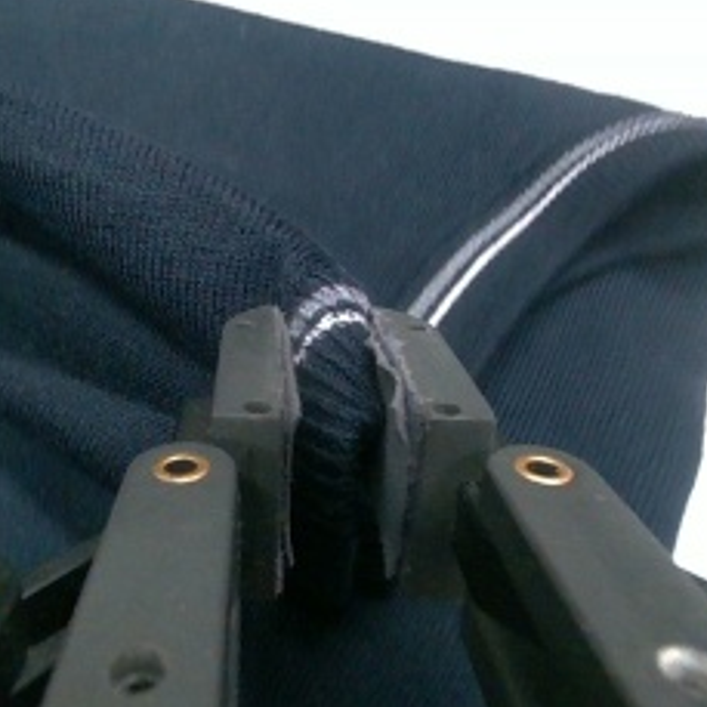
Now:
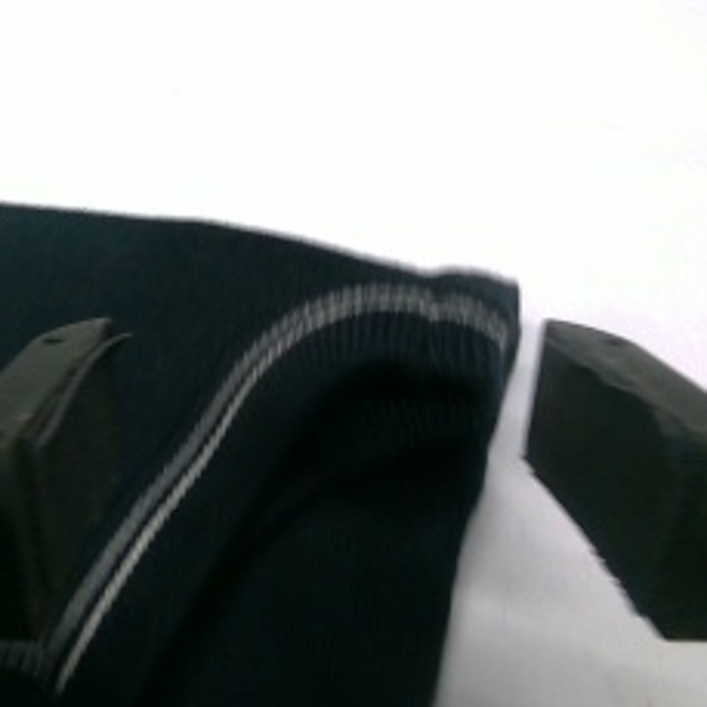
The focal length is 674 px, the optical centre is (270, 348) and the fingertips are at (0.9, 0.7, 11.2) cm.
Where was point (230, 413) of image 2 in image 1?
[558, 187]
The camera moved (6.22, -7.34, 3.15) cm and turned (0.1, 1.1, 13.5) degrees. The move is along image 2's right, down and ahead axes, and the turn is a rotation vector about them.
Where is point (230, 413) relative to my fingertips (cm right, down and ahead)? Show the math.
In image 1: (558, 187)
Lens distortion: small
Corrected for the turn = (558, 187) rotated by (-0.1, -1.1, -13.5) degrees = (498, 129)
Disparity in y = 129 - 413 = -284 px
Pixels from centre = 129 - 348 = -219 px
Depth = (focal length * move down - pixels from centre * move ahead) / disparity = (674 * (-7.34) - (-219) * 3.15) / (-284) = (-4947.16 - (-689.85)) / (-284) = -4257.31 / (-284) = 15.0 cm
Right of the camera = (x - centre x) * depth / focal length = (230 - 270) * 15.0 / 674 = -0.9 cm
Down from the camera = (y - centre y) * depth / focal length = (413 - 348) * 15.0 / 674 = 1.4 cm
From the fingertips = (right, down, depth) - fingertips = (-0.9, 1.4, 15.0) - (0.9, 0.7, 11.2) = (-1.8, 0.7, 3.8) cm
Between the fingers? no
